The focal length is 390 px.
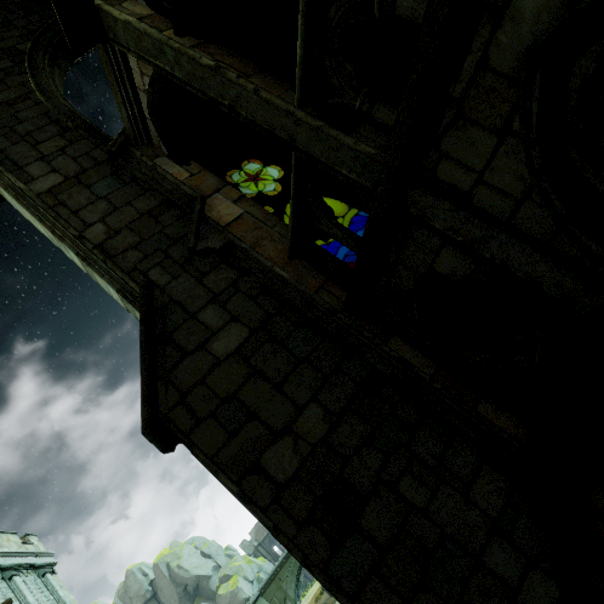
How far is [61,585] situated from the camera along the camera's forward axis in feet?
72.0

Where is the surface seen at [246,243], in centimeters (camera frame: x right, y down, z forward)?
(-90, -97, 632)

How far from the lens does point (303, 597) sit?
1774 inches

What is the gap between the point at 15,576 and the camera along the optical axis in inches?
724

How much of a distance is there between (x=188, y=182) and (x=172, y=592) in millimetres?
65634

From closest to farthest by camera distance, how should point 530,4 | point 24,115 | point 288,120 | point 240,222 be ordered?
point 530,4
point 288,120
point 240,222
point 24,115

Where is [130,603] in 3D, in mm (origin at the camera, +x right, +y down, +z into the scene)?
(-24765, 43349, 56577)

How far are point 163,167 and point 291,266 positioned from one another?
325cm

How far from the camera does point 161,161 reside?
286 inches

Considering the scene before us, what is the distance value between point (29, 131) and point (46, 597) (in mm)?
23065

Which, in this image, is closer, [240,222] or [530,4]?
[530,4]

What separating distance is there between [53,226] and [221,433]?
4.70 m

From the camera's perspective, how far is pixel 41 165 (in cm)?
724

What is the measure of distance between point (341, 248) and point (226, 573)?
155 feet

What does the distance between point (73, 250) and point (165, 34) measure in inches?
142

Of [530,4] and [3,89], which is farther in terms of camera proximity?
[3,89]

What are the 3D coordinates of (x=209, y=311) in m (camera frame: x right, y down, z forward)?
(-1.38, 0.13, 5.77)

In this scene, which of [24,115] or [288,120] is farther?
[24,115]

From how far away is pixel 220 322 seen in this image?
18.6 ft

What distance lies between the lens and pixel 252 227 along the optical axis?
257 inches

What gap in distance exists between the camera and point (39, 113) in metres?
8.11

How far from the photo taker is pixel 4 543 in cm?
2001

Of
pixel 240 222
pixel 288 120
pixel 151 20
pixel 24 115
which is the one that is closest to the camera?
pixel 288 120
